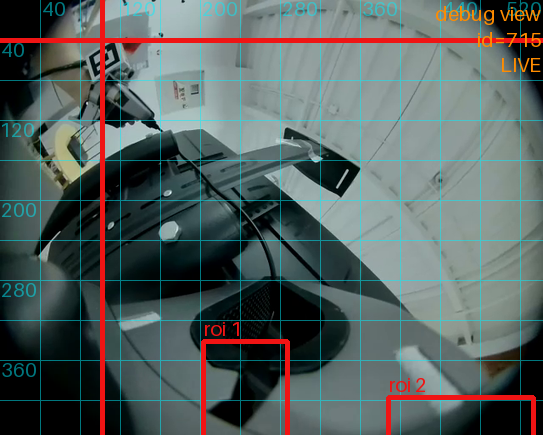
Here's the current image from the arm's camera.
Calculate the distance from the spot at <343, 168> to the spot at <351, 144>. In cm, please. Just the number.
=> 112.7
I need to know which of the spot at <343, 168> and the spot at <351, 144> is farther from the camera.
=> spot at <351, 144>
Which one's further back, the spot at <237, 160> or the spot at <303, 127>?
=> spot at <303, 127>
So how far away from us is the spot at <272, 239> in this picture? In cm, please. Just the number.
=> 22.7
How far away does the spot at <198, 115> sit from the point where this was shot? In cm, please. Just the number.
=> 127.9
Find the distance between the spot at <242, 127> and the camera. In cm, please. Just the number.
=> 189.2
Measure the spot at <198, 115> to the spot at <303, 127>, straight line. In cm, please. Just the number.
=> 135.7
